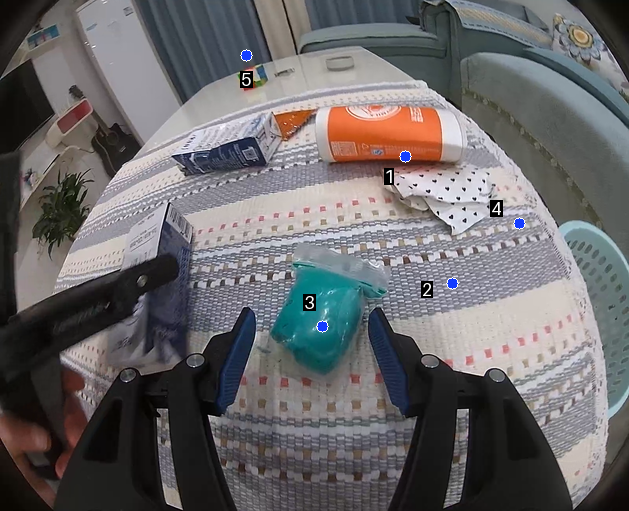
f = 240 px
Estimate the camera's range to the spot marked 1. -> 15.9 centimetres
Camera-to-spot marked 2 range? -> 12.5 centimetres
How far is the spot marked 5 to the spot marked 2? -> 219.9 centimetres
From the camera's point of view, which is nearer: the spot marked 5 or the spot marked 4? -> the spot marked 4
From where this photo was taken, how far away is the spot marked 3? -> 10.1 centimetres
